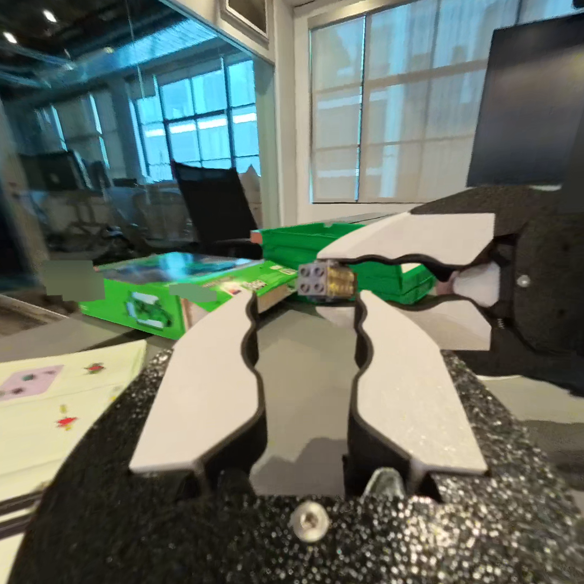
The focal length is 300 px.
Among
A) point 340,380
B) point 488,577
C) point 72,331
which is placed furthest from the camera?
point 72,331

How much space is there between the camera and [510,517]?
0.161 ft

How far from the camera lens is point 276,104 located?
4016 mm

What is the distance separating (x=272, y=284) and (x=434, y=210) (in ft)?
1.084

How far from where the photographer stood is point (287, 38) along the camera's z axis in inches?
154.51

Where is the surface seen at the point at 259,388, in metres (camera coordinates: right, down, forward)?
(-0.009, 0.026, 0.079)

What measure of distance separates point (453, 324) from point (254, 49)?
14.550 feet

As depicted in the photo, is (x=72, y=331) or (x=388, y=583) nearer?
(x=388, y=583)

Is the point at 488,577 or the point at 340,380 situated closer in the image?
the point at 488,577

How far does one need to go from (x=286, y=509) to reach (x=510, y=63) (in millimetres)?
2932

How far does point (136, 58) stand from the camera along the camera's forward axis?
4307 millimetres

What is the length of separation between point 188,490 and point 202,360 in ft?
0.117

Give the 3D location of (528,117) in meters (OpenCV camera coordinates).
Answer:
(1.616, -1.171, 2.051)

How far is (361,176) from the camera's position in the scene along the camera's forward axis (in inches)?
160.30

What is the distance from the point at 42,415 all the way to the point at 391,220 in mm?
347

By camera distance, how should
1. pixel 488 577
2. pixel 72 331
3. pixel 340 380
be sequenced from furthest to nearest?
pixel 72 331 → pixel 340 380 → pixel 488 577

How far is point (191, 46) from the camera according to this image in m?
4.149

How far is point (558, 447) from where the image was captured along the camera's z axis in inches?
8.56

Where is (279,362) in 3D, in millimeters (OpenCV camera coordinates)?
(-14, 88, 360)

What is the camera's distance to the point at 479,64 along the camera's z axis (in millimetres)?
3168

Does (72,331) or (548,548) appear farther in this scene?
(72,331)

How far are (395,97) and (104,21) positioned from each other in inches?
139.04

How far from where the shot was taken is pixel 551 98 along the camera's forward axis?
1.977 m
